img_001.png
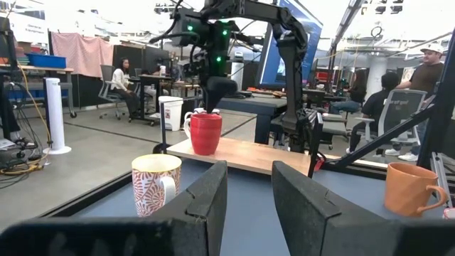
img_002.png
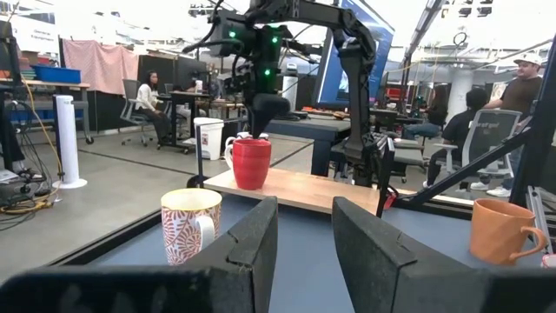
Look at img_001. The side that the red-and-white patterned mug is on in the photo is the left.
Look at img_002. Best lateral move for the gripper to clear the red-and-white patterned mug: right.
